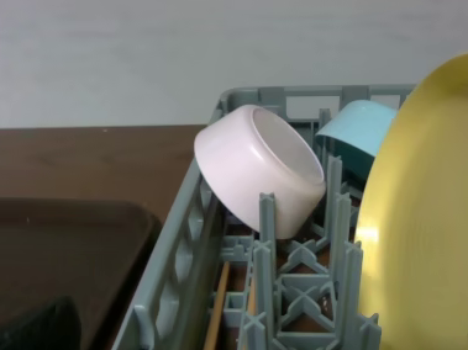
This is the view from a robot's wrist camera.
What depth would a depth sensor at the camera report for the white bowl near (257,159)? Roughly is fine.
Close to 288 mm.
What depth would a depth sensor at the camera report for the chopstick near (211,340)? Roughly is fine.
Close to 264 mm.
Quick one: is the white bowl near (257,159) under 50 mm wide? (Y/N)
N
